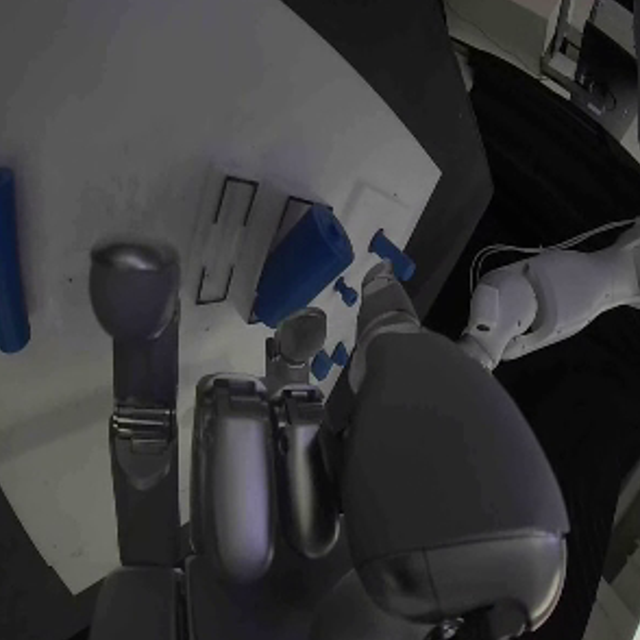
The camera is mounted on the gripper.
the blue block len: 2.5 inches
